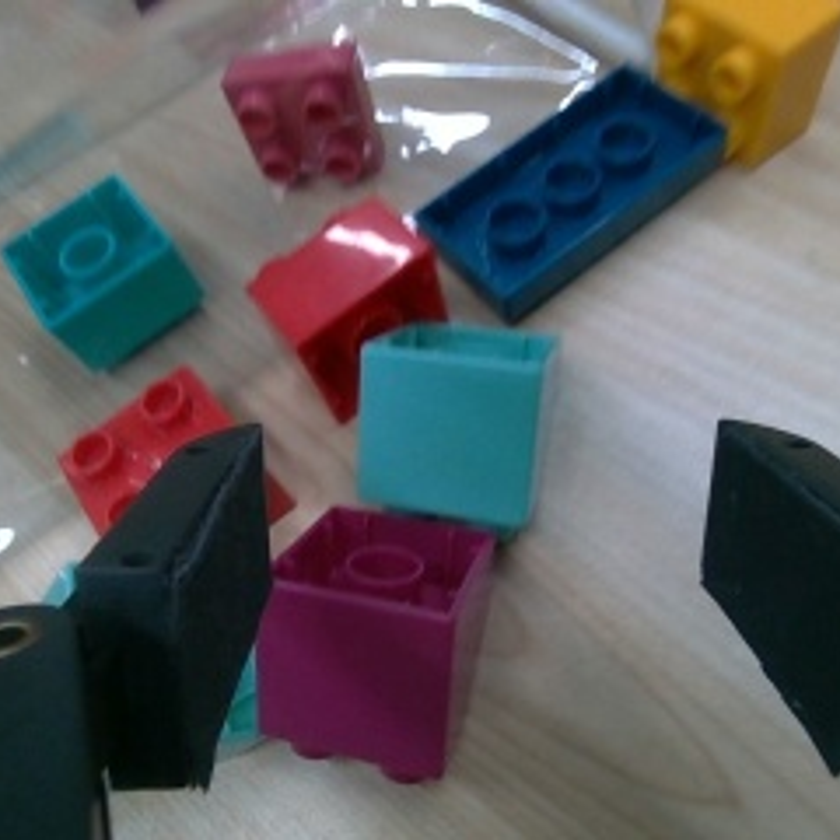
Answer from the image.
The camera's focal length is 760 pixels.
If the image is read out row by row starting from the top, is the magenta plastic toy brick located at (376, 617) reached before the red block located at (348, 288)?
no
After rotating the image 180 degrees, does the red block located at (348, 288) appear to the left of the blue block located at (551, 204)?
no
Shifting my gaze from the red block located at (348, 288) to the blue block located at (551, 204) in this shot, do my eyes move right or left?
right
